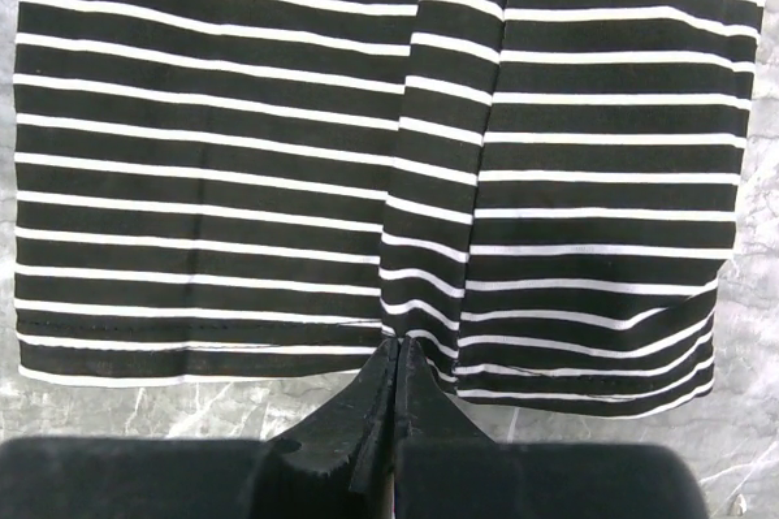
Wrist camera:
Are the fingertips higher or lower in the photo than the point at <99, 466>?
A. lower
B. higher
B.
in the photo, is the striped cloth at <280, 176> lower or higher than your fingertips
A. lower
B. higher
B.
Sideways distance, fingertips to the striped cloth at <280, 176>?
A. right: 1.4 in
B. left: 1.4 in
B.
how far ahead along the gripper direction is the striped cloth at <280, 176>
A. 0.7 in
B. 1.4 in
B.
